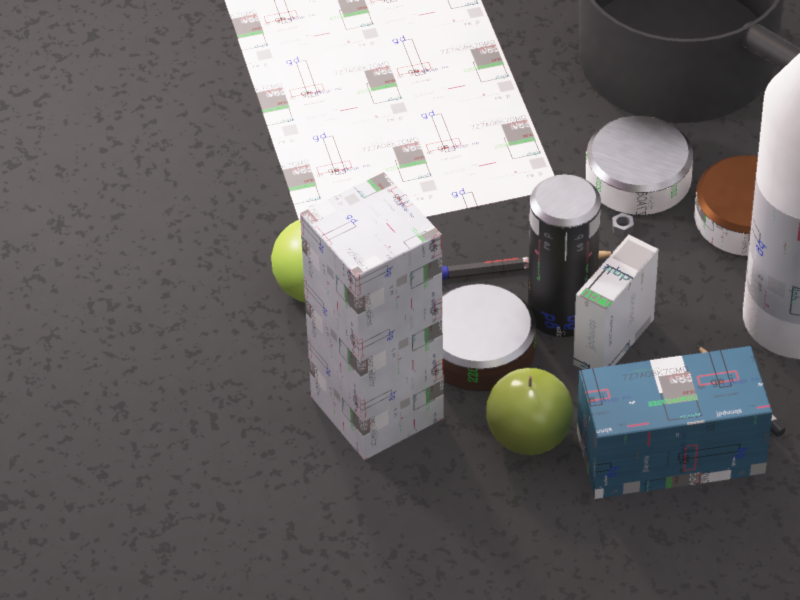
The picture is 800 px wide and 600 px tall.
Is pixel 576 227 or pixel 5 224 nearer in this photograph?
pixel 576 227

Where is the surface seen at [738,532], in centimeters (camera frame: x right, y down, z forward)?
(24.7, 17.0, 224.5)

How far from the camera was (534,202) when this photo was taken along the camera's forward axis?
2285 mm

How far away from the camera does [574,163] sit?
2.495 metres

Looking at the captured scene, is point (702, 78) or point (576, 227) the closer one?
point (576, 227)

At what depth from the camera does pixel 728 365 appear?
2255 millimetres

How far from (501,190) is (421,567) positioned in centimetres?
38.0

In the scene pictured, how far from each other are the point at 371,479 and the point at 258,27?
49.7 centimetres

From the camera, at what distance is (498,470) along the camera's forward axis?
2.287 m

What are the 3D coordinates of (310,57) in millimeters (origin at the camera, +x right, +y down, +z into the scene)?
(-75, -204, 2581)

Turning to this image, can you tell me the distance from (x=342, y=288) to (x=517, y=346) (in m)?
0.200

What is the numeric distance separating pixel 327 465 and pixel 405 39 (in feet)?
1.508

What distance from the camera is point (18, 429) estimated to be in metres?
2.322

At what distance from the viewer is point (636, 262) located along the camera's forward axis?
2.311 m

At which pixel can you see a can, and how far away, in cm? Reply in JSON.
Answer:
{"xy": [561, 249], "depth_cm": 229.2}

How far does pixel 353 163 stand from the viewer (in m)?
2.499

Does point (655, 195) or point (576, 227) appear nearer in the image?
point (576, 227)

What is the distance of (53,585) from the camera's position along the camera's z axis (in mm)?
2225
